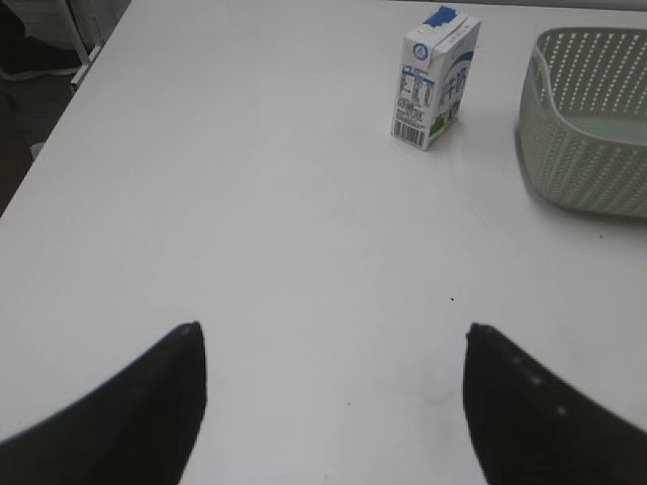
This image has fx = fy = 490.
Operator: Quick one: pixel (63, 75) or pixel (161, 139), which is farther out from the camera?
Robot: pixel (63, 75)
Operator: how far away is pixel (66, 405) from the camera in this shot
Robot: roughly 33 centimeters
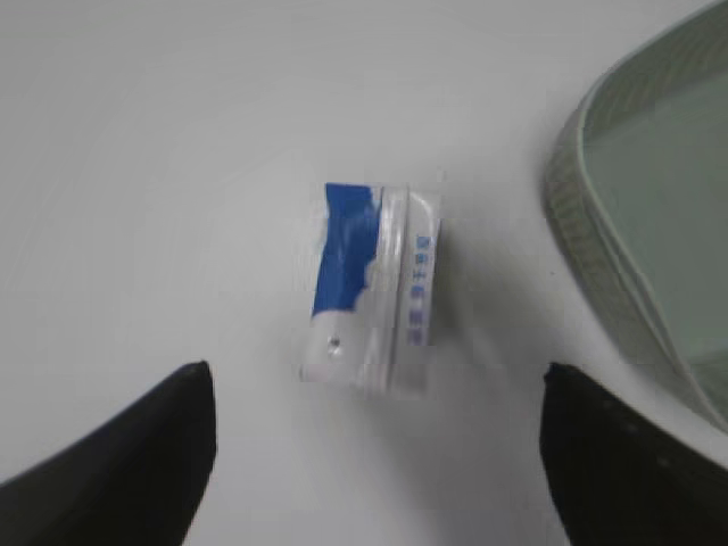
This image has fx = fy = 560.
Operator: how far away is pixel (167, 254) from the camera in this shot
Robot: roughly 29 centimeters
